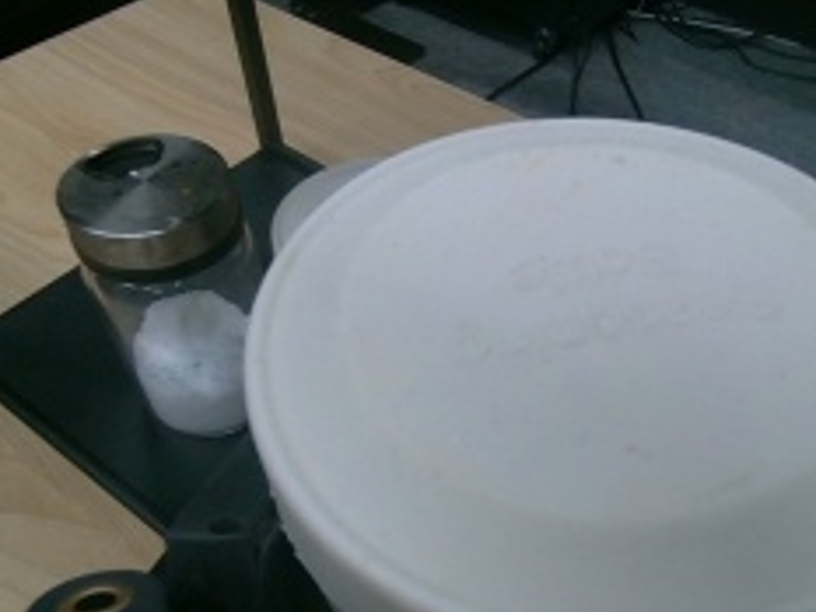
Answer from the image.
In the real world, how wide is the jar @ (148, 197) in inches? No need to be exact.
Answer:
2 inches
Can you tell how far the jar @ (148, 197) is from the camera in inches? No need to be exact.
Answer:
9 inches
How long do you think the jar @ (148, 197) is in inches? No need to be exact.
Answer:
4 inches
